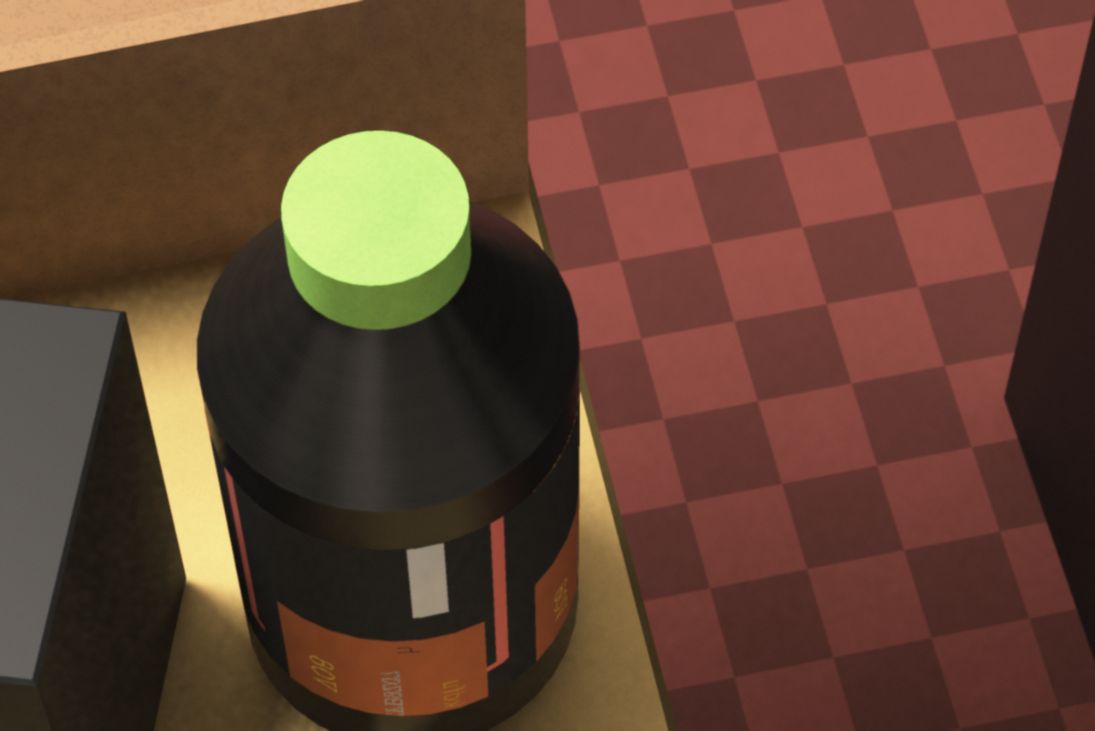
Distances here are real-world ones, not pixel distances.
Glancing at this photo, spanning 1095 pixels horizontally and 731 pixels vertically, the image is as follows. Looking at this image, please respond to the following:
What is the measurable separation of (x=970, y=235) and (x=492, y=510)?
1.234 meters

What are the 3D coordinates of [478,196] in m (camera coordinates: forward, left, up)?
(0.652, 0.015, 0.036)

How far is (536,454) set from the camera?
0.515 metres

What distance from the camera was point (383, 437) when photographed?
502 mm

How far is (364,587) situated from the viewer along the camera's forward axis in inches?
20.88

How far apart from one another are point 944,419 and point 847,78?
235mm

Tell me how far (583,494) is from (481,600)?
0.078 meters

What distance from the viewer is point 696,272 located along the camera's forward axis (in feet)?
5.610

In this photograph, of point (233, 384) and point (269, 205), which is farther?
point (269, 205)

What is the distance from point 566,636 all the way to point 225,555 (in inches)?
2.81

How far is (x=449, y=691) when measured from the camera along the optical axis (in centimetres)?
56.7

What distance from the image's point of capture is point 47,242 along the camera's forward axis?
62.8 centimetres

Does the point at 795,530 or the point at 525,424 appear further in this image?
the point at 795,530

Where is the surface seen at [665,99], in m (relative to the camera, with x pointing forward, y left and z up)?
(1.773, -0.069, 0.154)

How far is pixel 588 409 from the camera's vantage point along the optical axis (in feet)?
2.057

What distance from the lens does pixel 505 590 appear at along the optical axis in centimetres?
54.4

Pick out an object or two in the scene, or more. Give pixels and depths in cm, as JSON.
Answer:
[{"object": "bottle", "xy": [397, 444], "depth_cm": 50.2}]

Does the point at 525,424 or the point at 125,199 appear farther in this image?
the point at 125,199
